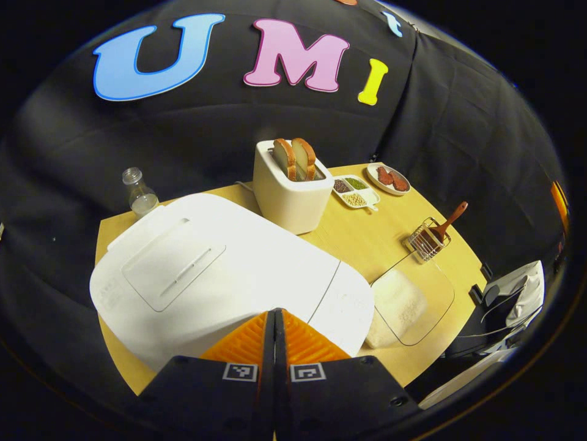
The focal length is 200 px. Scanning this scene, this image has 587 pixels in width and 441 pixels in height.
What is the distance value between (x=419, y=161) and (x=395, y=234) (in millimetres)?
635

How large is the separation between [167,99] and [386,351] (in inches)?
32.04

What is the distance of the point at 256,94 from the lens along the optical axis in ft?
1.42

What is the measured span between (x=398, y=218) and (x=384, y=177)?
25.4cm

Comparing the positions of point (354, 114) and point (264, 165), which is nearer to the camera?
point (264, 165)

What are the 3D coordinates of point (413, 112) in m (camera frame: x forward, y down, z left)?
(0.714, -0.620, -0.637)

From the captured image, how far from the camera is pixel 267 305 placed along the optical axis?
0.14 m

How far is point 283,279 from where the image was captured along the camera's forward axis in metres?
0.17

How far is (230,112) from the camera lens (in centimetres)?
43.8

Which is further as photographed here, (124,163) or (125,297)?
(124,163)

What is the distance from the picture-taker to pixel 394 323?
326mm

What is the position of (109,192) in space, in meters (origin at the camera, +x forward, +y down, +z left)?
(0.364, -0.095, 0.513)

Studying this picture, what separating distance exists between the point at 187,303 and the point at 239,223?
4.37 inches

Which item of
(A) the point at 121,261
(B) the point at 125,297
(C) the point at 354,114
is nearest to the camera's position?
(B) the point at 125,297

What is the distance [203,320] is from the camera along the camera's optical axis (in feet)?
0.40

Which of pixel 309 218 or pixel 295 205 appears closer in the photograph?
pixel 295 205

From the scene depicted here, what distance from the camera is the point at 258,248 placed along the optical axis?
187mm

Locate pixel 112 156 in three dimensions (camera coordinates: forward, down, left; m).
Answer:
(0.309, -0.192, 0.449)

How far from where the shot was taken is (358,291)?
0.17 meters

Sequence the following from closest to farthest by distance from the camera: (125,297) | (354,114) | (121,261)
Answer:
(125,297) < (121,261) < (354,114)

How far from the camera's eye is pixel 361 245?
47.9 cm

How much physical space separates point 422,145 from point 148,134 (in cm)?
115.6

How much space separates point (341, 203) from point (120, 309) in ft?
1.93
